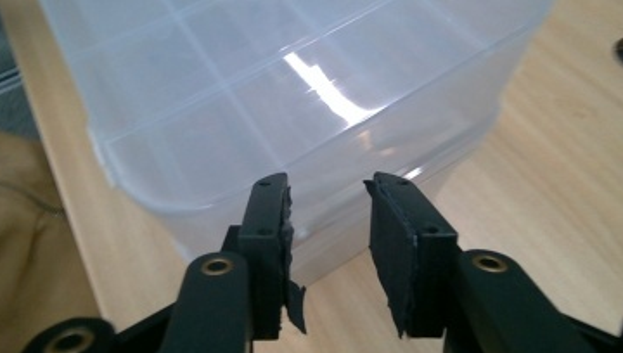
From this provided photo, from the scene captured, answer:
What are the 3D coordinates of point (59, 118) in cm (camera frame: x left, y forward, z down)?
(24.6, 35.7, -5.7)

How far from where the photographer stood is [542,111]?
333mm

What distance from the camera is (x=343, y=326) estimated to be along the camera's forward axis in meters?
0.26

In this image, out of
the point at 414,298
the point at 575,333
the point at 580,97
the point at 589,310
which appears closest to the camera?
the point at 575,333

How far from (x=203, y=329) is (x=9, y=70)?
1.62m

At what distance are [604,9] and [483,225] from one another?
27.7 centimetres

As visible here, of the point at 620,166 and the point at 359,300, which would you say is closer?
the point at 359,300

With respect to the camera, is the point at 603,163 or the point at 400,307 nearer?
the point at 400,307

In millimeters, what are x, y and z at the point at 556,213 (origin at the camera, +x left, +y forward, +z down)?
(-186, 291, 28)

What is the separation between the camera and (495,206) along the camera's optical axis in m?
0.29

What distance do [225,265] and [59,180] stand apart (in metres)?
0.33

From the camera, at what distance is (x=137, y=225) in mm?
302

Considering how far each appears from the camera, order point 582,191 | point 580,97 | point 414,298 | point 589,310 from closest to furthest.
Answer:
1. point 414,298
2. point 589,310
3. point 582,191
4. point 580,97

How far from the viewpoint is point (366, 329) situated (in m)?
0.26

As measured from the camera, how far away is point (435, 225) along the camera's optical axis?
0.08 meters

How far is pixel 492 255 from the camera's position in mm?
71

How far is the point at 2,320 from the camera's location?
0.24m

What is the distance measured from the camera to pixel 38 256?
0.959 ft

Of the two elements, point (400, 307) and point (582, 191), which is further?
point (582, 191)

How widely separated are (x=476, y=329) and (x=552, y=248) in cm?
26.6

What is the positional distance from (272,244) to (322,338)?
207 mm

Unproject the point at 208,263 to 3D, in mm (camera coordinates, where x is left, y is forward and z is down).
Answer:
(19, 69, 16)

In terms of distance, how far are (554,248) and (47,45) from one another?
523mm
